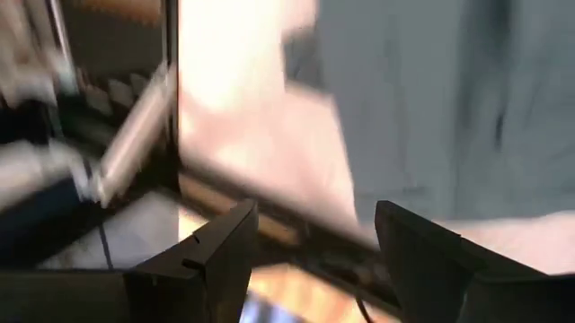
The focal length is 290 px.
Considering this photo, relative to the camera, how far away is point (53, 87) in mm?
439

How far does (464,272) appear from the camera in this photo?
6.0 cm

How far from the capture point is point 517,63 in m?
0.193

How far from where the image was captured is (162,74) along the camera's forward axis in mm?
331

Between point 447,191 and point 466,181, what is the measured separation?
1.8 centimetres

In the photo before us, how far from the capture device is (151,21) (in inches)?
12.30

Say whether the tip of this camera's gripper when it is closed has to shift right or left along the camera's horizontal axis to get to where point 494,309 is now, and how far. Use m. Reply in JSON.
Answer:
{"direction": "right", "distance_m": 0.027}

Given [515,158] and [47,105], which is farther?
[47,105]

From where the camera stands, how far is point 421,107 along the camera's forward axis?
23.1cm

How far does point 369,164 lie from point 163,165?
0.821 feet

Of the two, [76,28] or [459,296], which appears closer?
[459,296]

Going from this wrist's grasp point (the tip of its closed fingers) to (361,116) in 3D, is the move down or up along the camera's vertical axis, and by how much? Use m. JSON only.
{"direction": "up", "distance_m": 0.060}

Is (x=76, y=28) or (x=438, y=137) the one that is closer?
(x=438, y=137)

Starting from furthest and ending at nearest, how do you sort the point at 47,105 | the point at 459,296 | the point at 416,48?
the point at 47,105 > the point at 416,48 > the point at 459,296

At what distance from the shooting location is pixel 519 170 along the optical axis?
0.223 metres

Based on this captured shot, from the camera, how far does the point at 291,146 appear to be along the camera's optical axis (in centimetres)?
30.4

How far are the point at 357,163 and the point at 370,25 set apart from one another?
0.120 meters

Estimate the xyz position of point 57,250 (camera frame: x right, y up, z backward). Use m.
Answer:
(-0.207, -0.078, -0.255)

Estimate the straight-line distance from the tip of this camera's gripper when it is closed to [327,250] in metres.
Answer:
0.243

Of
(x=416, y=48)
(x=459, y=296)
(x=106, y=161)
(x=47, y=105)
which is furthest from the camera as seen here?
(x=47, y=105)

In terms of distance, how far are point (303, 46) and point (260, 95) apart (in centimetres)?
6.7

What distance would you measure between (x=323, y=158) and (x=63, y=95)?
41.8 centimetres

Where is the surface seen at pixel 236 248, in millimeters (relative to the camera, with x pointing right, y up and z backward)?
(-14, -23, -76)

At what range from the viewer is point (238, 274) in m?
0.080

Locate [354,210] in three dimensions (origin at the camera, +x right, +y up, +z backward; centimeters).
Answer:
(6.7, -5.0, -30.6)

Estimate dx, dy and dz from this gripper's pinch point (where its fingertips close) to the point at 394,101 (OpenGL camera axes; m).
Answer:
(0.075, 0.069, -0.130)

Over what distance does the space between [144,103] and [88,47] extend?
5.41 inches
